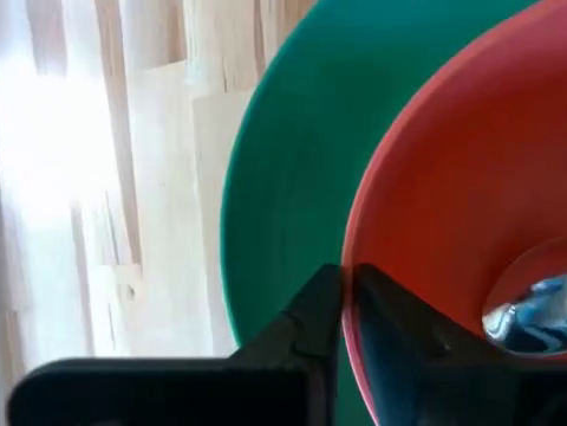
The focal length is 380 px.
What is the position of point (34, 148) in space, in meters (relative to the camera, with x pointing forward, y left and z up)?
(0.266, 0.162, 0.042)

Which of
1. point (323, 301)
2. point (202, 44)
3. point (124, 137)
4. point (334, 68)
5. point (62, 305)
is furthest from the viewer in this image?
point (62, 305)

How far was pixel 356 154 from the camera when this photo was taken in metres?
0.169

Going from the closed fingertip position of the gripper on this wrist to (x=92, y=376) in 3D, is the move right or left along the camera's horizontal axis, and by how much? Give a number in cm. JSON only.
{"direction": "left", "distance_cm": 3.8}

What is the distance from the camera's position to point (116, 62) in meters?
0.235

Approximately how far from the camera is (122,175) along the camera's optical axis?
23.7cm

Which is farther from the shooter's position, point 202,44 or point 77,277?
point 77,277

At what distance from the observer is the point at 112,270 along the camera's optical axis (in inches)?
9.59

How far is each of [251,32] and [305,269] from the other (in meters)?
0.123

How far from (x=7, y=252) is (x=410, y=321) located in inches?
11.84

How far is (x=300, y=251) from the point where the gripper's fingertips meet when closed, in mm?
62

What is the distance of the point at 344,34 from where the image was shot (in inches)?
6.12

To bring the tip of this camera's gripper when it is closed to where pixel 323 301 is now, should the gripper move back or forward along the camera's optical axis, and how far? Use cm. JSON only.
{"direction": "back", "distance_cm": 2.9}

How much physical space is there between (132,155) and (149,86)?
4.1 cm

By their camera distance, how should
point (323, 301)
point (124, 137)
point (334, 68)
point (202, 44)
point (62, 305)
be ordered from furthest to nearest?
point (62, 305), point (124, 137), point (202, 44), point (334, 68), point (323, 301)

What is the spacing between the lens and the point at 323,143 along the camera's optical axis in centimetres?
16.8

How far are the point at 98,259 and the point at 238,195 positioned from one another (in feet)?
0.462

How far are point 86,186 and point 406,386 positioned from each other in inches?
9.38

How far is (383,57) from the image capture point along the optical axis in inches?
6.24

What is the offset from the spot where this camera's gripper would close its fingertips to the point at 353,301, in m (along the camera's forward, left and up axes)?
(-0.010, 0.002, -0.003)

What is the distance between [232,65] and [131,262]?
12.8 cm

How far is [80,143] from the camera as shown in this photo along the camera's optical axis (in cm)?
24.9

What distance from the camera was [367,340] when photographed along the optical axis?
0.290ft

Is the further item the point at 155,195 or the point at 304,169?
the point at 155,195

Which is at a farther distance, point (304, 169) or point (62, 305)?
point (62, 305)

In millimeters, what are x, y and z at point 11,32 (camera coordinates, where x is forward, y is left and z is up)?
(270, 179, 119)

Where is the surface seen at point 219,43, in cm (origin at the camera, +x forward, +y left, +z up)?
(20.5, 3.3, 8.9)
